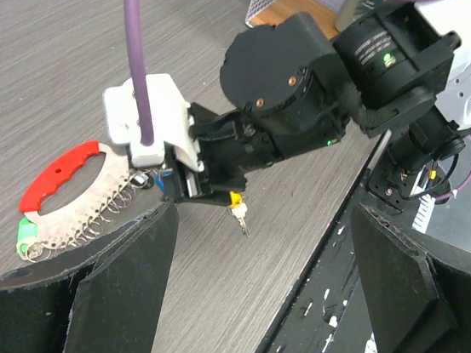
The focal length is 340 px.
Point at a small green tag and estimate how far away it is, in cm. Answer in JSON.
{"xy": [29, 235], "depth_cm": 36.3}
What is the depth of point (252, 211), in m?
0.458
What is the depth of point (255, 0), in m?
0.613
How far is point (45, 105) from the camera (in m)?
0.442
